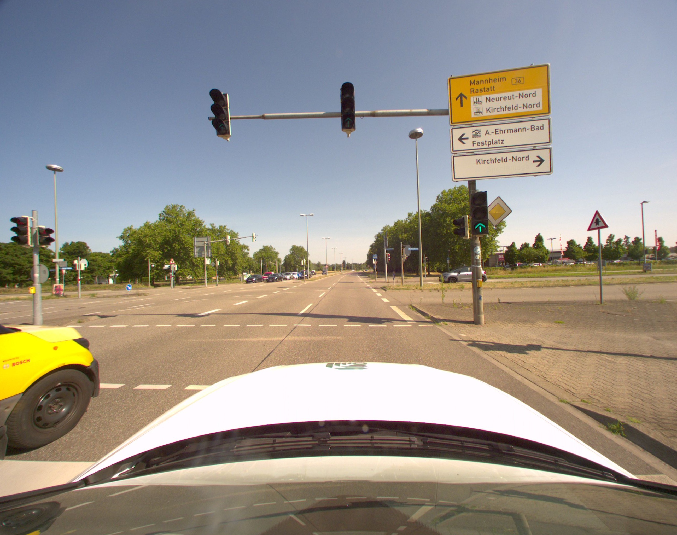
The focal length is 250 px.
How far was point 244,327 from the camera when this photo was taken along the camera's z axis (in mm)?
7107

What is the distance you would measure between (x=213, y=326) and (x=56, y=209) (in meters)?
29.5

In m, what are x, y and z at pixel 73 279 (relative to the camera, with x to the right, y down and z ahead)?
(-56.31, 2.79, 52.76)

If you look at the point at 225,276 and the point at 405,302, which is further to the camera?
the point at 225,276

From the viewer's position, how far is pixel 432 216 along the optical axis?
160 ft

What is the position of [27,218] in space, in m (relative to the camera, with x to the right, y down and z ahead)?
(-9.40, -1.39, 7.53)

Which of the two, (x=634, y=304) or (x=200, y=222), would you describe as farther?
(x=200, y=222)

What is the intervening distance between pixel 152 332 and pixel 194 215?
187 ft

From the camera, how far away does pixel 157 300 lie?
16046 mm

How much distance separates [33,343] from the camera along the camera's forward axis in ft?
7.34

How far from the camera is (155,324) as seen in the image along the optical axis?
307 inches

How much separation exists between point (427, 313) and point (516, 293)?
9085 mm

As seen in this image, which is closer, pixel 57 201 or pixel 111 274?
pixel 57 201

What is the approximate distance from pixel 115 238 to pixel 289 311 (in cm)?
6856

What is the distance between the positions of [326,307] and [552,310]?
7876 millimetres

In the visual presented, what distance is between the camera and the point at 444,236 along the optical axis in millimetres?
42976

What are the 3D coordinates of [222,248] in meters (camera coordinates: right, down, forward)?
(-26.04, -3.77, 54.86)

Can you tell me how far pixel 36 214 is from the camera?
776cm

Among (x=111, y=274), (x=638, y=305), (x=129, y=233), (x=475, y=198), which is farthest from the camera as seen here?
(x=111, y=274)

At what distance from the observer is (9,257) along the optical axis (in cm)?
5031

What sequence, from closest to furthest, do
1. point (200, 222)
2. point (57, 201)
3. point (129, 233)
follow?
point (57, 201) → point (200, 222) → point (129, 233)

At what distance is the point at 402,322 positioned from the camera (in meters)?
7.51

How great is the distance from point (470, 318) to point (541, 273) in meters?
40.8
